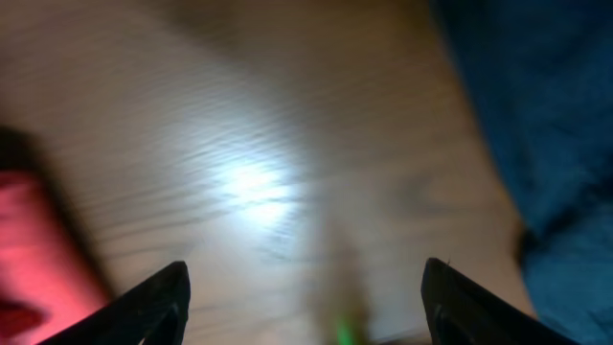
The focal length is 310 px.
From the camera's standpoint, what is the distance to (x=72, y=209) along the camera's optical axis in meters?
0.176

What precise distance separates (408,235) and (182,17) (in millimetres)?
186

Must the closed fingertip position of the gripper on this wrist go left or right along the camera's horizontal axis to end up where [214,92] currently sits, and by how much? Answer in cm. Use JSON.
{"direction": "left", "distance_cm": 4.4}

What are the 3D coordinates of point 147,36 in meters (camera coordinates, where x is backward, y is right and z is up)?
(-0.138, -0.070, 0.060)

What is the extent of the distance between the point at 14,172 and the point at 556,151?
292 millimetres

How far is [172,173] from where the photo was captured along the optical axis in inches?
6.78

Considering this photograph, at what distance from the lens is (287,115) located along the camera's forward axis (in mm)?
163

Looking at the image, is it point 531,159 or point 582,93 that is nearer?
point 582,93

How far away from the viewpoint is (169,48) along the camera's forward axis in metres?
0.141

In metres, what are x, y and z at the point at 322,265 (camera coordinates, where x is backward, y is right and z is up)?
(-0.220, 0.013, -0.067)

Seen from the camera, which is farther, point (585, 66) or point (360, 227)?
point (360, 227)

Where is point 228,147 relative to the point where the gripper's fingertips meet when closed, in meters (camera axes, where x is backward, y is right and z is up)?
(-0.073, -0.040, 0.048)

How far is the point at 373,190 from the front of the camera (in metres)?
0.193

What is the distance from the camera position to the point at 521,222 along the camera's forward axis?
0.222 meters

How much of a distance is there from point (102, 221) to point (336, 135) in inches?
5.75

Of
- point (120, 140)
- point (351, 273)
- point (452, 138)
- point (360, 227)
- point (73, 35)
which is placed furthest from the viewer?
point (351, 273)

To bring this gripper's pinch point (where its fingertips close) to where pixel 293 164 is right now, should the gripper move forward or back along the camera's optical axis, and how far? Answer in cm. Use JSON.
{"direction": "forward", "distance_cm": 8.3}

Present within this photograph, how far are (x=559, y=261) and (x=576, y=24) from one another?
147mm

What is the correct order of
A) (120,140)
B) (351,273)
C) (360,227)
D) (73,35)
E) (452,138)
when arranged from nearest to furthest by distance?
(73,35), (120,140), (452,138), (360,227), (351,273)

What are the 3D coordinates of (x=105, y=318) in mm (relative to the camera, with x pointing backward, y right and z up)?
(-61, -39, -29)

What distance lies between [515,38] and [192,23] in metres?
0.150

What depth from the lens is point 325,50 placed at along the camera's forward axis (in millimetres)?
149

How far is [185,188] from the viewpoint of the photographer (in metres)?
0.177

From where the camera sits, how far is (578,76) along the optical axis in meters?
0.150

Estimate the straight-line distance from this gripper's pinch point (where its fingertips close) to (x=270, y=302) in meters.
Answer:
0.154

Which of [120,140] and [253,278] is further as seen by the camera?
[253,278]

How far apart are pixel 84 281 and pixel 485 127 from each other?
0.843ft
